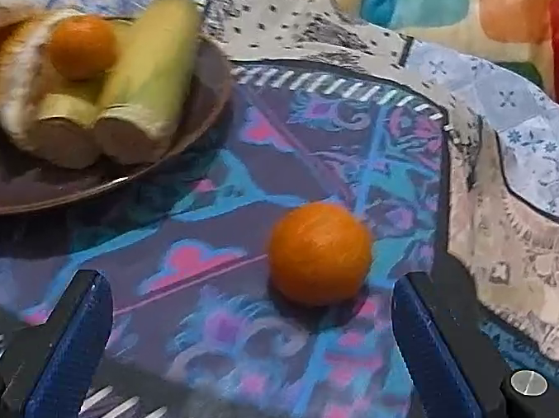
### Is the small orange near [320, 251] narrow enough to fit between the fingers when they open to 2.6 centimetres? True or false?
False

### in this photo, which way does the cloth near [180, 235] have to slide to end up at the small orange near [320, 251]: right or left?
Right

